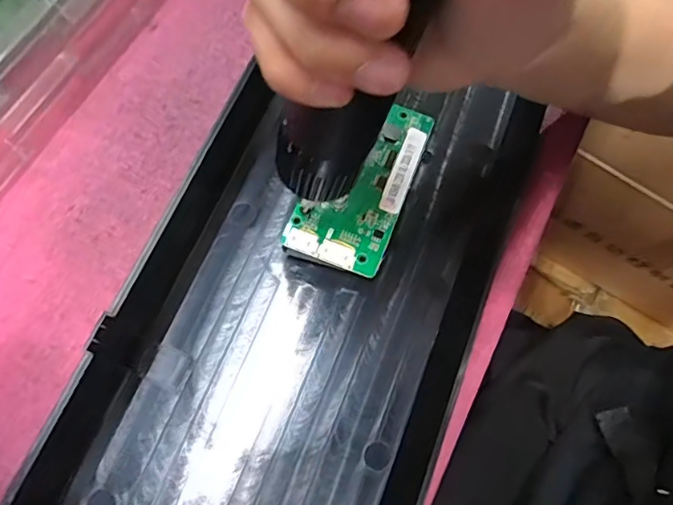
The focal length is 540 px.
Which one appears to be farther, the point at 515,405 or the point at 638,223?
the point at 638,223

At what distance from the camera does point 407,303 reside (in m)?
0.255

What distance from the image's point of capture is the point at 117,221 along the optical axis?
0.268m

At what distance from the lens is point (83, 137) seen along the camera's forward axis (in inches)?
11.20

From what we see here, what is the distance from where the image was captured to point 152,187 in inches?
10.86

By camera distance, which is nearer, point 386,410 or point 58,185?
point 386,410

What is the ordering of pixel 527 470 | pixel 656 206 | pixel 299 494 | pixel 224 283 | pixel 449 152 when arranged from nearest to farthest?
pixel 299 494, pixel 224 283, pixel 449 152, pixel 527 470, pixel 656 206

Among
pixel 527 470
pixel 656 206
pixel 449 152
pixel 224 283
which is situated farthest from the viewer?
pixel 656 206

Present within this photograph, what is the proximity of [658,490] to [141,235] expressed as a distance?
352 mm

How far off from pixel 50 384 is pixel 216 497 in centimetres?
8.8

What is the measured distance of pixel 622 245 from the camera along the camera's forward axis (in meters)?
0.707

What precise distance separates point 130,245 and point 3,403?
0.282 feet

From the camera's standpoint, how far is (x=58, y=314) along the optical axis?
25.2cm

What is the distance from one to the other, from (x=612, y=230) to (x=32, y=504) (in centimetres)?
69.2

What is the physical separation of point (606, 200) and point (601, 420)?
348mm

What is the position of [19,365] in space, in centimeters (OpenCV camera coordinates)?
(-14.0, 5.0, 24.3)

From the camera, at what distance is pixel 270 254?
26.1 centimetres

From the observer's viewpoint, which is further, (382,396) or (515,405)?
(515,405)

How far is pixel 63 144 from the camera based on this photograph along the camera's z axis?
0.928 feet

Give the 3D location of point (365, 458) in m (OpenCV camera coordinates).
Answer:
(0.013, 0.089, 0.231)

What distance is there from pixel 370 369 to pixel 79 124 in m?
0.197

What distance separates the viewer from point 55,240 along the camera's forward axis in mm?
262

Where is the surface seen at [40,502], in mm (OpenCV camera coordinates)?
(-119, 100, 219)
